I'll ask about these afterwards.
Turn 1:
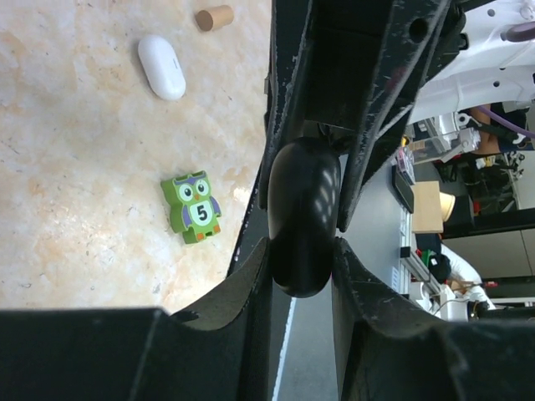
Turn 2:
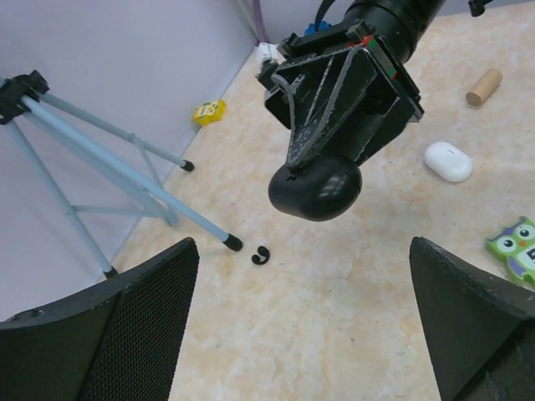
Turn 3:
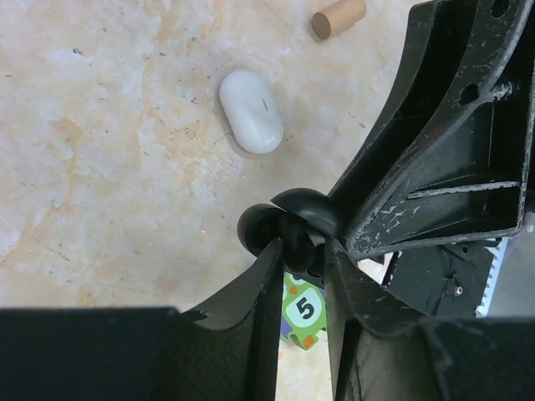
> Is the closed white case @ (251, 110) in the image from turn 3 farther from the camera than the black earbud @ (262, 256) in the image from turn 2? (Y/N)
N
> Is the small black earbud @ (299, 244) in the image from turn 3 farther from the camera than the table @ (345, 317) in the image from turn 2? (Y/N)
N
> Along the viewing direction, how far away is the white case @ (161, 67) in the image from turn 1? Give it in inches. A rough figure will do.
14
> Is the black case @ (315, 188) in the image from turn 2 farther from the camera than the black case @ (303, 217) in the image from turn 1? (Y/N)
Y
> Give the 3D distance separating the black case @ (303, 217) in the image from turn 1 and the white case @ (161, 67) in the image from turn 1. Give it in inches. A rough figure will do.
13
